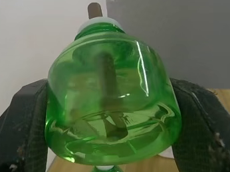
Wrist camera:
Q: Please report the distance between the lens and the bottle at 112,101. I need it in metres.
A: It's 0.075 m away.
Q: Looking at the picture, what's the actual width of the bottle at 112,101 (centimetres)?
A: I'd estimate 3.9 cm.
